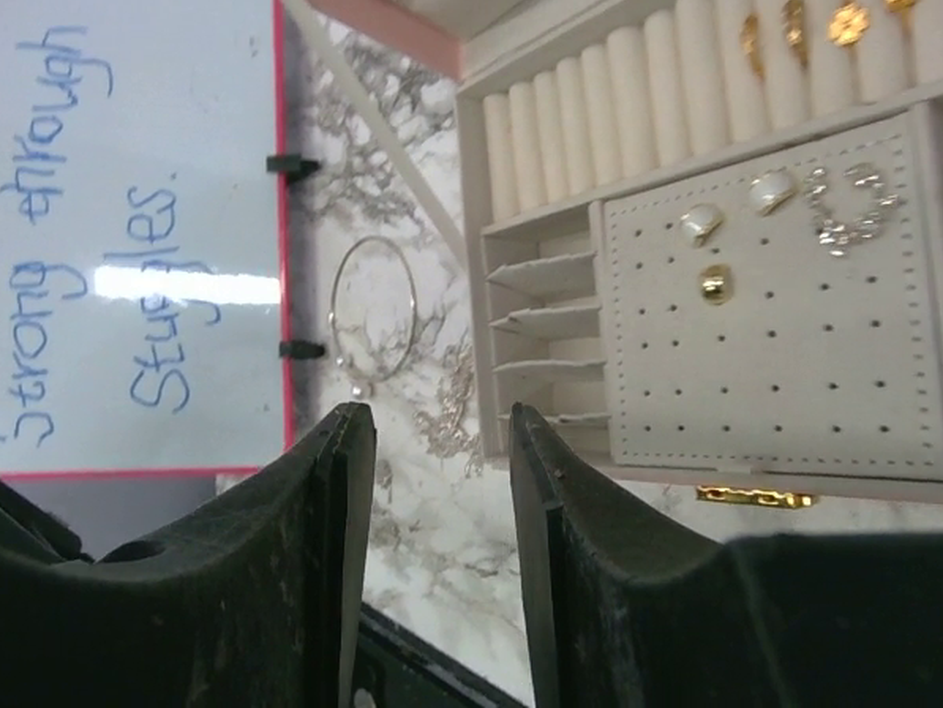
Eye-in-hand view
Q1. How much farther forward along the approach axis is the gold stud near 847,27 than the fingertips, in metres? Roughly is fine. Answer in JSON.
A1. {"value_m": 0.11}

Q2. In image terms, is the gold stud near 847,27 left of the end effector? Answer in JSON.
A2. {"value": false}

